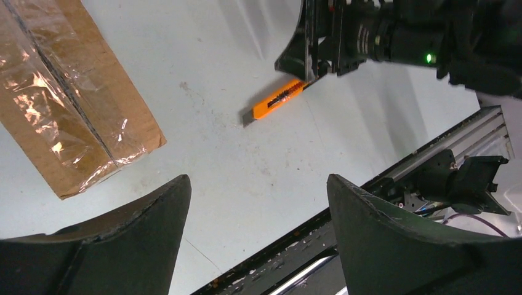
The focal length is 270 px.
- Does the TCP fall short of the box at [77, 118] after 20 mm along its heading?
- Yes.
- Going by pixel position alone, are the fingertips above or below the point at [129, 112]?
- Below.
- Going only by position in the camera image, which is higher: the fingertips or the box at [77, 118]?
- The box at [77, 118].
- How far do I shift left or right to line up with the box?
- Left 119 mm.
